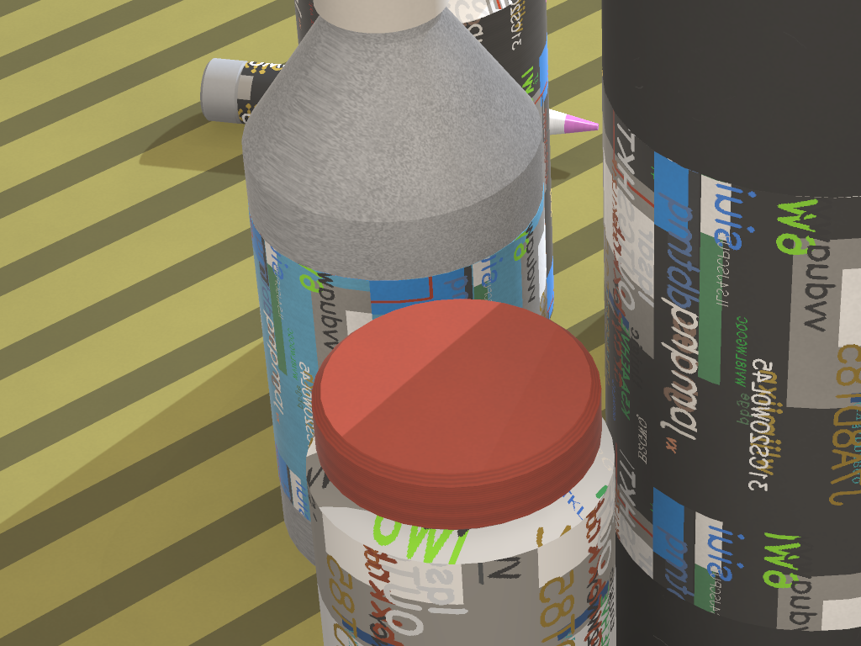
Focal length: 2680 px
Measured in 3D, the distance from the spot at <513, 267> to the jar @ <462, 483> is 9.4 centimetres.
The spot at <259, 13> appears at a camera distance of 85.8 centimetres.
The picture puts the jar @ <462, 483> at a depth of 51.8 centimetres.
